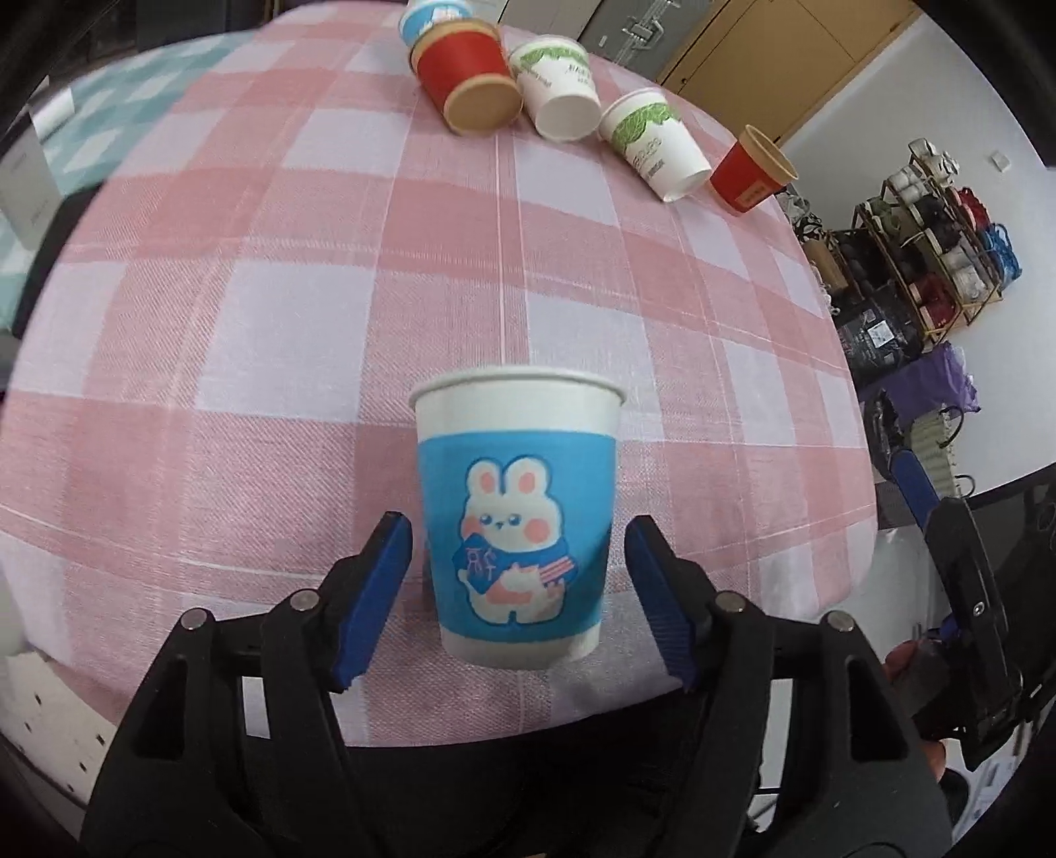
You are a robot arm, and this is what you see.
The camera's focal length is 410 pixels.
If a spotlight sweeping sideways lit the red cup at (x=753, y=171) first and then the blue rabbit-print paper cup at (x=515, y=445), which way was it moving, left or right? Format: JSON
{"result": "left"}
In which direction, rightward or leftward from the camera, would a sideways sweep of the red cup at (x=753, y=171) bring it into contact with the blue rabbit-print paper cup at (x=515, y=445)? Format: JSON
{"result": "leftward"}
